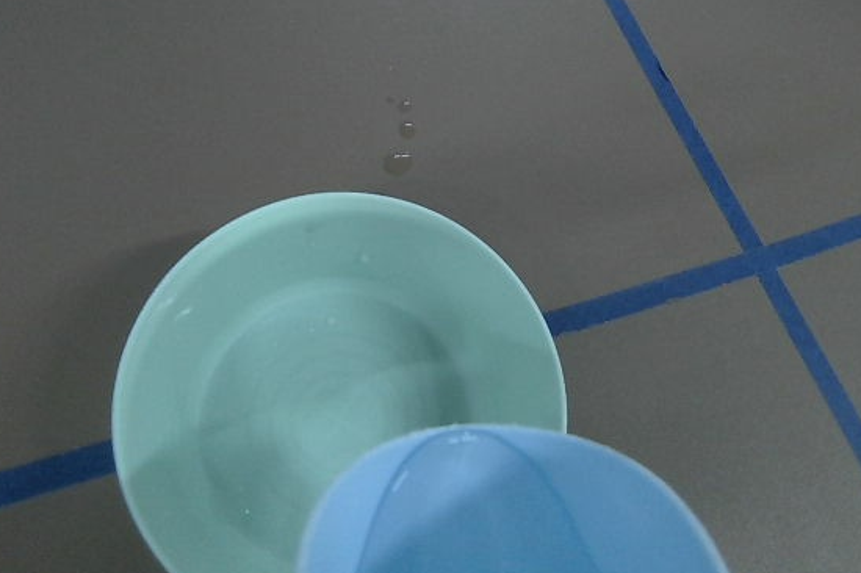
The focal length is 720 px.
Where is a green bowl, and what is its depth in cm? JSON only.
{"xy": [338, 323], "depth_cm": 24.1}
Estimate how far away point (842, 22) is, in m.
0.364
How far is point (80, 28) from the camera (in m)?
0.281
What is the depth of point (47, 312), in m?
0.233
